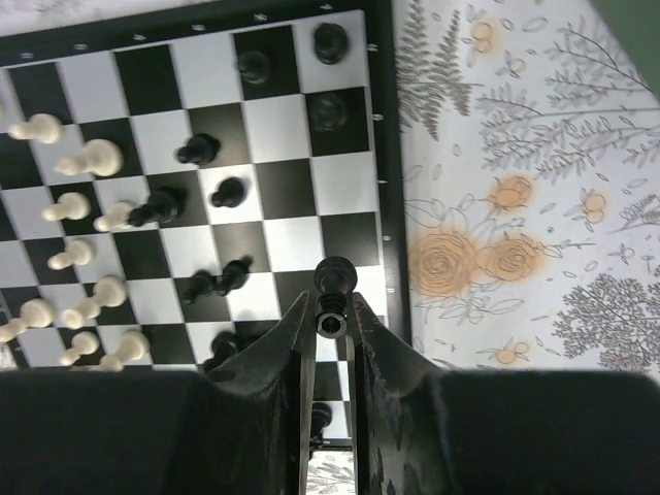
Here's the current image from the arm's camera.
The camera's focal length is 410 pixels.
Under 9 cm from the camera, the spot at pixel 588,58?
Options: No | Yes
No
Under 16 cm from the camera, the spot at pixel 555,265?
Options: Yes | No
No
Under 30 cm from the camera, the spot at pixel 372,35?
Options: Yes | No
Yes
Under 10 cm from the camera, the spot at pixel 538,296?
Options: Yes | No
No
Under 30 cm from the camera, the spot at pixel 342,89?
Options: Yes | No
Yes
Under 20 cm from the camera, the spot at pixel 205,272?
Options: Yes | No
No
